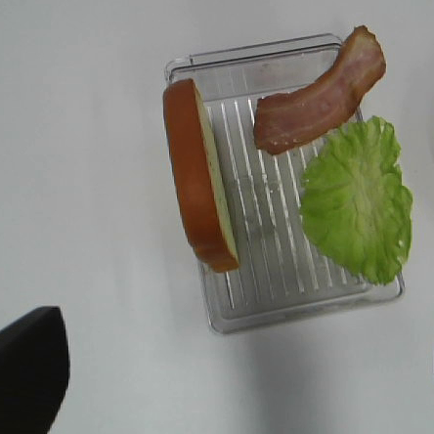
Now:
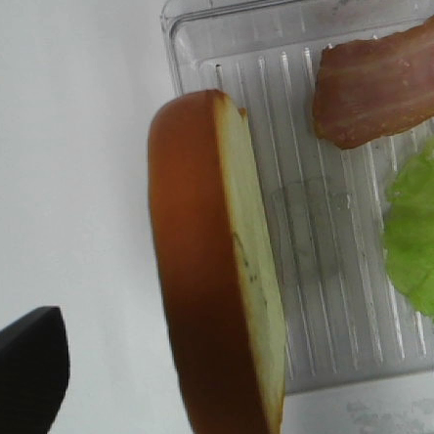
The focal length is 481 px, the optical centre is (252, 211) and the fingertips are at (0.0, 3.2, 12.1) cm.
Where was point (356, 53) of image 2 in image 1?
[278, 100]
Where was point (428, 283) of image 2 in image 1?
[329, 237]
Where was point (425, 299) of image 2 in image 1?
[328, 247]
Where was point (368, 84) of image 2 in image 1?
[285, 117]
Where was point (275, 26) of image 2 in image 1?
[229, 82]
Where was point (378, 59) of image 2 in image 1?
[291, 103]
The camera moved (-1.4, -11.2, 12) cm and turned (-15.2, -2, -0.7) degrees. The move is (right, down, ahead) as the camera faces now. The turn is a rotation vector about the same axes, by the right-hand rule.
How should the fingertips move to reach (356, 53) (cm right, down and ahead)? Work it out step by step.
Same point in image 1: (278, 100)
Lens distortion: small
Corrected for the turn = (278, 100) rotated by (15.2, 2, 0.7) degrees = (301, -47)
Disparity in y = -47 - 53 = -100 px
Pixels from centre = -47 - 211 = -258 px
Depth = (focal length * move down - pixels from centre * move ahead) / disparity = (481 * (-11.2) - (-258) * 12) / (-100) = (-5387.2 - (-3096)) / (-100) = -2291.2 / (-100) = 22.9 cm
Right of the camera = (x - centre x) * depth / focal length = (356 - 252) * 22.9 / 481 = 5.0 cm
Down from the camera = (y - centre y) * depth / focal length = (53 - 211) * 22.9 / 481 = -7.5 cm
Offset = (right, down, depth) - fingertips = (5.0, -7.5, 22.9) - (0.0, 3.2, 12.1) = (5.0, -10.7, 10.8) cm
Would the fingertips close on that exact spot? no
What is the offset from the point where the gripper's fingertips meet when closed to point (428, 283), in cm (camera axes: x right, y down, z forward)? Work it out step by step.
Same point in image 1: (329, 237)
Lens distortion: small
Corrected for the turn = (329, 237) rotated by (15.2, 2, 0.7) degrees = (349, 109)
Disparity in y = 109 - 283 = -174 px
Pixels from centre = 109 - 211 = -102 px
Depth = (focal length * move down - pixels from centre * move ahead) / disparity = (481 * (-11.2) - (-102) * 12) / (-174) = (-5387.2 - (-1224)) / (-174) = -4163.2 / (-174) = 23.9 cm
Right of the camera = (x - centre x) * depth / focal length = (428 - 252) * 23.9 / 481 = 8.7 cm
Down from the camera = (y - centre y) * depth / focal length = (283 - 211) * 23.9 / 481 = 3.6 cm
Offset = (right, down, depth) - fingertips = (8.7, 3.6, 23.9) - (0.0, 3.2, 12.1) = (8.7, 0.4, 11.8) cm
Would the fingertips close on that exact spot? no
